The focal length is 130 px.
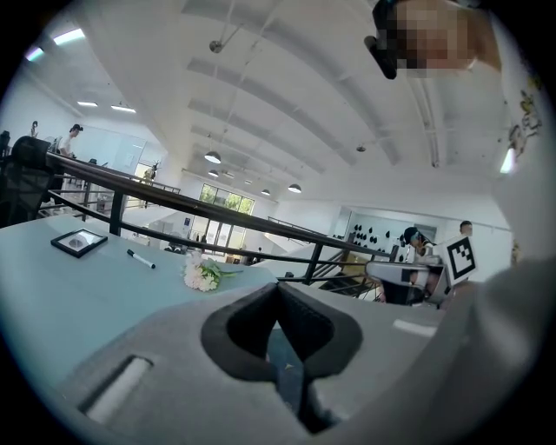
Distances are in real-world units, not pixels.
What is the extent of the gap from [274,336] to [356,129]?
3895 mm

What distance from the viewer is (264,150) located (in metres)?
4.617

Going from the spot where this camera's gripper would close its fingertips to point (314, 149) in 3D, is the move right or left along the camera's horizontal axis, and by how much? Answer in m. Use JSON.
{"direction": "right", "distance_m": 1.213}

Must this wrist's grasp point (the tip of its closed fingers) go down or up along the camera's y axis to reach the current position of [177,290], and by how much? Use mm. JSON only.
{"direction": "down", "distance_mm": 167}

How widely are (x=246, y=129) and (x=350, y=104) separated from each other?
294.9 cm

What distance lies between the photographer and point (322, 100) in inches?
83.47

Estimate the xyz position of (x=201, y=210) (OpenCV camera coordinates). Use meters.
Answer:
(-0.392, -0.040, 0.625)

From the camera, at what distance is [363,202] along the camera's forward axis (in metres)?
3.717

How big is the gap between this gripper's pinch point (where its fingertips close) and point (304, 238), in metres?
0.901

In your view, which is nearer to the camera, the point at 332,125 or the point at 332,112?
the point at 332,112

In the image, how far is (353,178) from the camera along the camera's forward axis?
4134mm

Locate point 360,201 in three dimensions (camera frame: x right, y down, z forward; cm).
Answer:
(268.3, -55.9, 381.8)

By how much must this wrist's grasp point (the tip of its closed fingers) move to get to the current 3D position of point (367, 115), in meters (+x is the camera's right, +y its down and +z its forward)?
(1.844, -2.171, 1.825)

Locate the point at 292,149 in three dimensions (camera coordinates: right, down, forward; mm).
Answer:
(524, -2404, 4265)

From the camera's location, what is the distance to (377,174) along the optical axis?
344.9 cm

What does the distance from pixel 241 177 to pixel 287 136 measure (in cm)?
335.0

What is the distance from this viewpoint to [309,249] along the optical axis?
9.803 feet

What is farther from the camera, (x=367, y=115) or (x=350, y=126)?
(x=350, y=126)

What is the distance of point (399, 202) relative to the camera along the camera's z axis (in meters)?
2.797

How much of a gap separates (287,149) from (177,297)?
15.660ft

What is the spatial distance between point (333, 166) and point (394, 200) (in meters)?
2.491

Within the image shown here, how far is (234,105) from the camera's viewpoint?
2762 millimetres

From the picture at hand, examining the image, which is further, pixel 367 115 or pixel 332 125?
pixel 332 125

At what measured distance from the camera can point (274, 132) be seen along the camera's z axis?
3629mm

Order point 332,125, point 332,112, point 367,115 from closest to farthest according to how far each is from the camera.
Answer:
point 367,115 → point 332,112 → point 332,125

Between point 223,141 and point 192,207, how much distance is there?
4.934 meters

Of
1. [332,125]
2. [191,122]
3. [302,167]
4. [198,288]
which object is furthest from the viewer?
[302,167]
